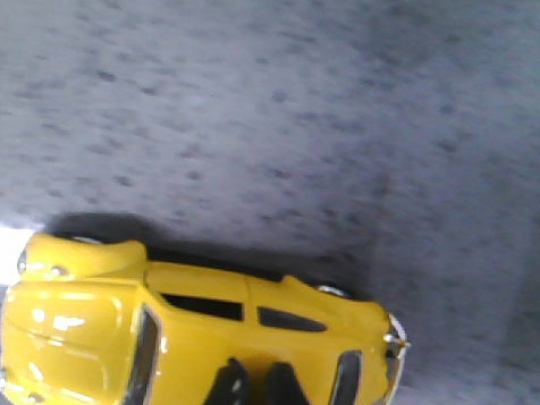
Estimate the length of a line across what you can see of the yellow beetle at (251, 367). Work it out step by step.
True size ≈ 9.7 cm
Edges: (3, 311), (391, 399)
Size in the image = √((391 − 3)² + (399 − 311)²) = 398 px
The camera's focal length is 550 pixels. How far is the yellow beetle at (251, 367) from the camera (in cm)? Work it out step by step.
Distance from the camera = focal length × true size / size in the image = 550 × 9.7 / 398 = 13.4 cm
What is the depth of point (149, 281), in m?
0.128
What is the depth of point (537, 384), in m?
0.176
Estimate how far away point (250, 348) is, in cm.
12.2
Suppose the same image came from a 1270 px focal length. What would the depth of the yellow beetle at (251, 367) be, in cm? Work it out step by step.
Distance from the camera = focal length × true size / size in the image = 1270 × 9.7 / 398 = 31.0 cm
